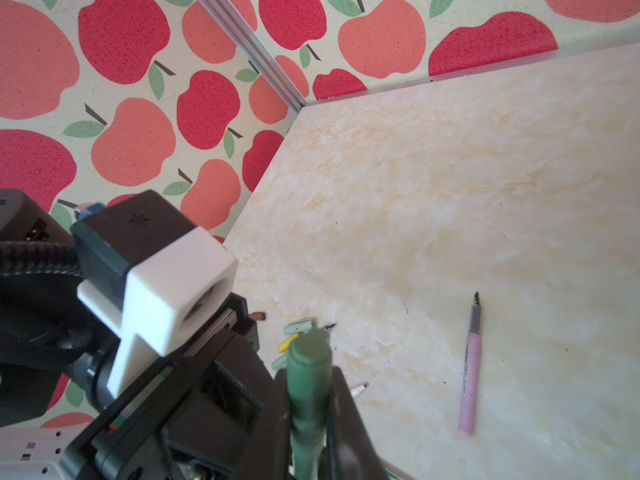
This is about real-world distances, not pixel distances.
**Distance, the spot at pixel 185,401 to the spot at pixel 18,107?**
About 652mm apart.

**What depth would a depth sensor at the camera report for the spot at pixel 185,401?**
Around 123mm.

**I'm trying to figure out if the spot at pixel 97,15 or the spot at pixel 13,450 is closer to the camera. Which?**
The spot at pixel 13,450 is nearer.

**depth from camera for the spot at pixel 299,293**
Roughly 452mm from the viewpoint.

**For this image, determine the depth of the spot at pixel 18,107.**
The spot at pixel 18,107 sits about 448mm away.

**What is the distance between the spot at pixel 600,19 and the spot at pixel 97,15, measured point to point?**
About 811mm apart.

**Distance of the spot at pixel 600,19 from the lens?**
Roughly 334mm.

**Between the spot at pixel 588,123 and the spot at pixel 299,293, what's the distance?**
Somewhere around 412mm.

